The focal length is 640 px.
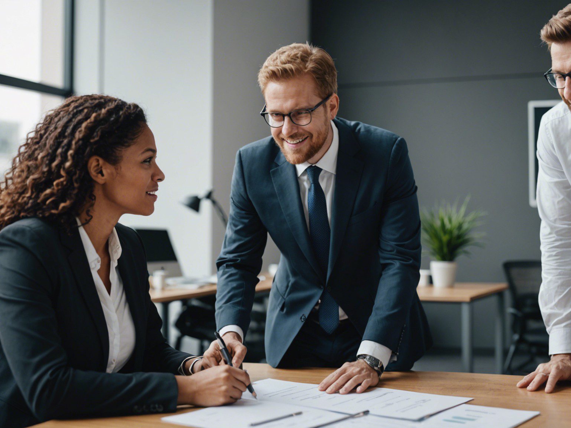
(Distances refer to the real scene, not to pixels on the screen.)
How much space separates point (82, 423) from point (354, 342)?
81 cm

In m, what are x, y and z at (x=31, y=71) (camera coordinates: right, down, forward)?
(-2.09, -1.18, 5.38)

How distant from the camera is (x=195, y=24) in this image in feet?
17.4

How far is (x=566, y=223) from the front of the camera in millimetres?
1798

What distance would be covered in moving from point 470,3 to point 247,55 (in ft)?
7.34

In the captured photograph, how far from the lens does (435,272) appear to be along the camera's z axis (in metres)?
4.54

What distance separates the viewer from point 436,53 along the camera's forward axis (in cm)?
621

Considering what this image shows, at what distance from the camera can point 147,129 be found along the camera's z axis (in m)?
1.61

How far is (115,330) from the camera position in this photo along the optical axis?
151 cm

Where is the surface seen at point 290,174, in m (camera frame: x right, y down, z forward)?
(0.02, -0.12, 1.85)

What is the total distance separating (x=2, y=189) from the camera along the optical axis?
1.53 m

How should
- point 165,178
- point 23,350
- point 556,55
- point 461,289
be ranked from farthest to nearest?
point 165,178 → point 461,289 → point 556,55 → point 23,350

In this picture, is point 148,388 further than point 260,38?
No

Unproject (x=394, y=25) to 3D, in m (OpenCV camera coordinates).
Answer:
(1.09, -1.90, 6.40)

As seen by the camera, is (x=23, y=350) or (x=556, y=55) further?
(x=556, y=55)

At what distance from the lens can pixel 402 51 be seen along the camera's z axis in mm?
6354

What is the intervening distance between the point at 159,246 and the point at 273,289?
2857mm

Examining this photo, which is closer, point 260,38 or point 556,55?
point 556,55

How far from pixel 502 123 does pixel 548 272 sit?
14.6 ft

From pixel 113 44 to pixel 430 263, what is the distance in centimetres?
327

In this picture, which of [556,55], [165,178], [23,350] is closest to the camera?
[23,350]

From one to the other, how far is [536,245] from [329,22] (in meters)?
3.10

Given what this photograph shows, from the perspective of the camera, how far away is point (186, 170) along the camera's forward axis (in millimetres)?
5342
